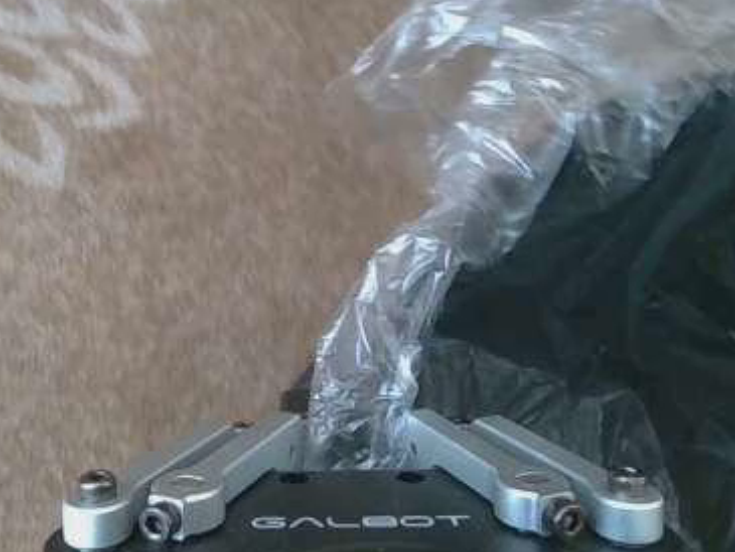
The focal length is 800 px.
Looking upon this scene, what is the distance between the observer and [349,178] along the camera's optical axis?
0.47 m

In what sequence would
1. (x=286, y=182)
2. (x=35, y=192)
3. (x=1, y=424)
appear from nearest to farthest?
1. (x=1, y=424)
2. (x=35, y=192)
3. (x=286, y=182)

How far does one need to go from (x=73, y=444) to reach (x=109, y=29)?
23.3 centimetres

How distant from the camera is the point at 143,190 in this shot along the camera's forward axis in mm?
417

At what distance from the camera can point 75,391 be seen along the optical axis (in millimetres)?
373

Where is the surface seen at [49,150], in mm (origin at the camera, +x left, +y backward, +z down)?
(169, -404, -67)

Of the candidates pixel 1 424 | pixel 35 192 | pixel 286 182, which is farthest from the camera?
pixel 286 182

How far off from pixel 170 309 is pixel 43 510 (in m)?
0.11

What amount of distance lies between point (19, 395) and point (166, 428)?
0.233ft

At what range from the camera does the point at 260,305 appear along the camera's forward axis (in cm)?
42.3

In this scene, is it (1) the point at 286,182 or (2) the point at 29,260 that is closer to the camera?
(2) the point at 29,260

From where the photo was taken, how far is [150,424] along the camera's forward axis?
0.38 metres

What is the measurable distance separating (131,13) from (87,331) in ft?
0.63

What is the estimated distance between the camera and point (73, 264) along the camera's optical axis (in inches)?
15.41

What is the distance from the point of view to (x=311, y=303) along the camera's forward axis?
1.423 feet

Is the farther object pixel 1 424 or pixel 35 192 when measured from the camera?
pixel 35 192

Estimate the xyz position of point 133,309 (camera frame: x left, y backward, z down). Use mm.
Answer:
(119, -396, 17)

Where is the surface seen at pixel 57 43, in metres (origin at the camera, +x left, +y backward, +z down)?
(0.174, -0.424, -0.131)

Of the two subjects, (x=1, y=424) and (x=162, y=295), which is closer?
(x=1, y=424)

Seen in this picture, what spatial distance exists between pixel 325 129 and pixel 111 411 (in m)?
0.20

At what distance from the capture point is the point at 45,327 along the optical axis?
377 millimetres

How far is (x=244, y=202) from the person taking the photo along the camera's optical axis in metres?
0.44

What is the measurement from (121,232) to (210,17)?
0.497ft
